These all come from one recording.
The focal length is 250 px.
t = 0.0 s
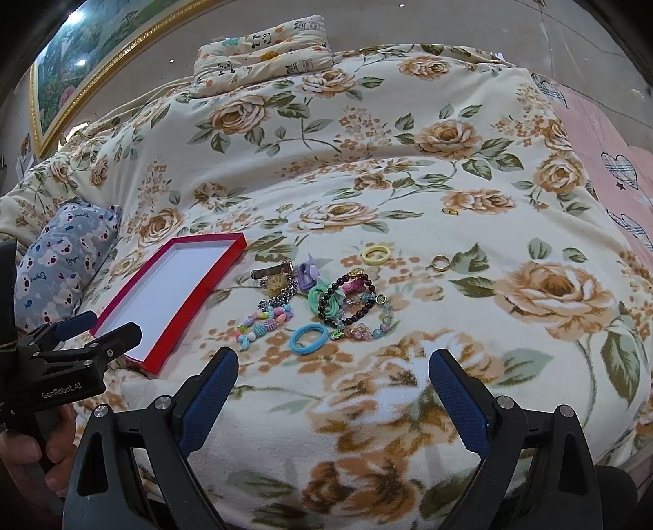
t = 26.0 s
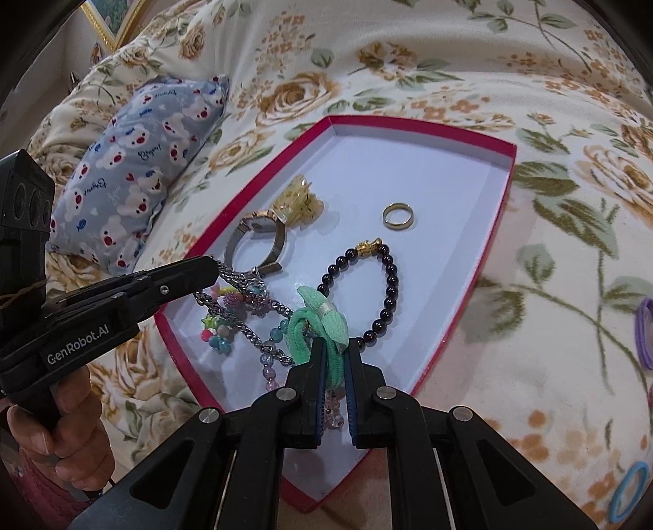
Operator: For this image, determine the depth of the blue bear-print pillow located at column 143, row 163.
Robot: 35.9 centimetres
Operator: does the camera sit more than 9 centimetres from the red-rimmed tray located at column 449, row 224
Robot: yes
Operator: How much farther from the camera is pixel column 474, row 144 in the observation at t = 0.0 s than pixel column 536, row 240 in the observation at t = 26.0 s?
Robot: 36.7 centimetres
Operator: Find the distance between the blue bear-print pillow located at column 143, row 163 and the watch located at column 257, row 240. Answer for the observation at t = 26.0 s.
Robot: 40.4 centimetres
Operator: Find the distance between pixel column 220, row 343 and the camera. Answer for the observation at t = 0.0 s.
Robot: 25.8 centimetres
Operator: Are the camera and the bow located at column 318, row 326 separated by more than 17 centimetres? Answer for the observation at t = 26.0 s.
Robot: no
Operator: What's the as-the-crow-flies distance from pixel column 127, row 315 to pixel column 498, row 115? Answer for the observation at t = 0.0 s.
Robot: 93.3 centimetres
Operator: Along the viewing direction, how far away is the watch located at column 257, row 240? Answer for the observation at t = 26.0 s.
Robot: 20.3 centimetres
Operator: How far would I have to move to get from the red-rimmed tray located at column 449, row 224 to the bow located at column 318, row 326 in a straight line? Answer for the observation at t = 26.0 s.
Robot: 10.9 centimetres
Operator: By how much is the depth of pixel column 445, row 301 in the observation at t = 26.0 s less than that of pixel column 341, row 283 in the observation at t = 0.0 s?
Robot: 13.6 centimetres
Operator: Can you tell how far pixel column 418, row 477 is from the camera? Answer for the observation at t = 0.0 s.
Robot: 11.6 centimetres
